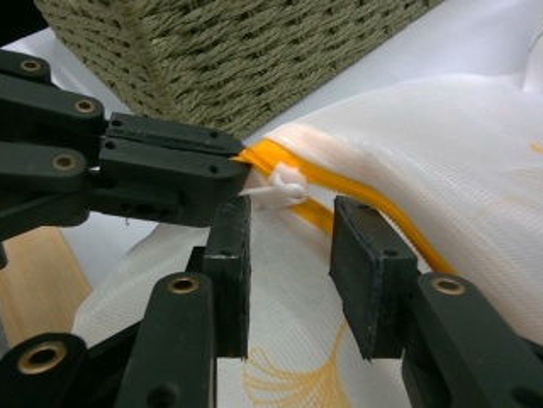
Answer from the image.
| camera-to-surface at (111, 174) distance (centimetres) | 10.6 |
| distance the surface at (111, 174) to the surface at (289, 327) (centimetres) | 8.5 |
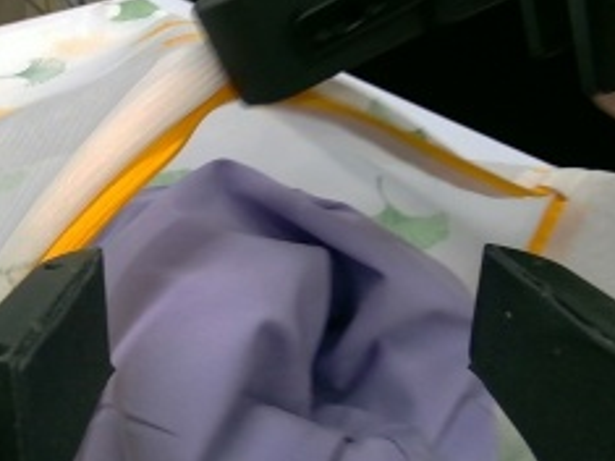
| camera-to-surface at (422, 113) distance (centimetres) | 40.1 |
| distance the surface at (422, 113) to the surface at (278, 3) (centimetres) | 31.0 |
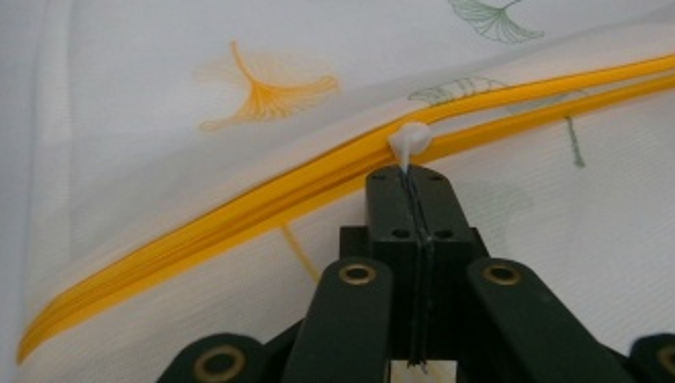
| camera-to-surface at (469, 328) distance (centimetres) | 7.2 |
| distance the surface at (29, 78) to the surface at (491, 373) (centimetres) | 18.3 |
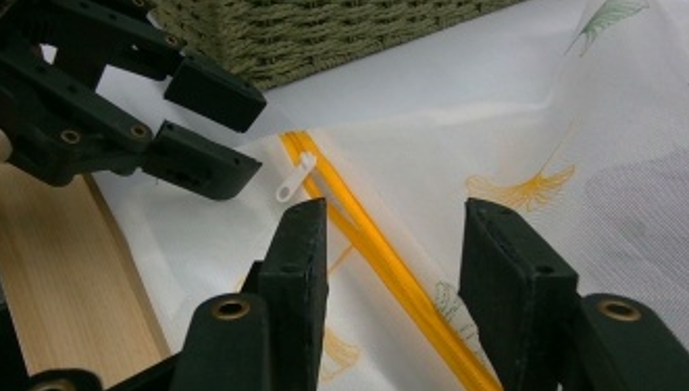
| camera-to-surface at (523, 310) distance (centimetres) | 7.2 |
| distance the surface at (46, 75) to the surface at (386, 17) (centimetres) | 19.2 |
